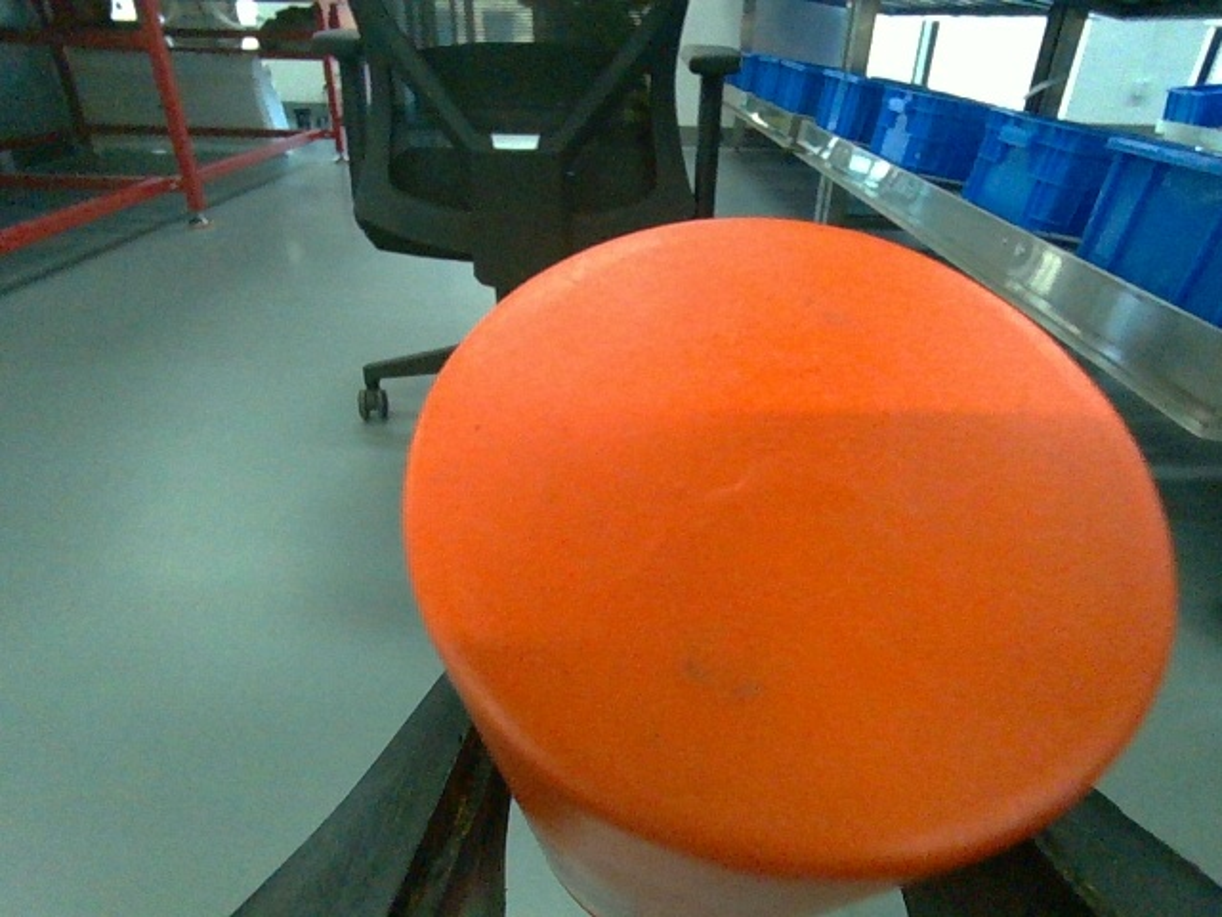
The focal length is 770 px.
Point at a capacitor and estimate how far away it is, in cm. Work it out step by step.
Position in the image: (783, 537)
Edges: (640, 231), (937, 874)
Span in pixels = √((937 - 640)² + (874 - 231)²) = 708 px
Real span ≈ 6.1 cm
Distance from the camera = focal length · real span / span in pixels = 770 · 6.1 / 708 = 6.6 cm
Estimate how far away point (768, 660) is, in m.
0.06
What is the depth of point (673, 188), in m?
1.05
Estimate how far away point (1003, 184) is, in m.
1.34
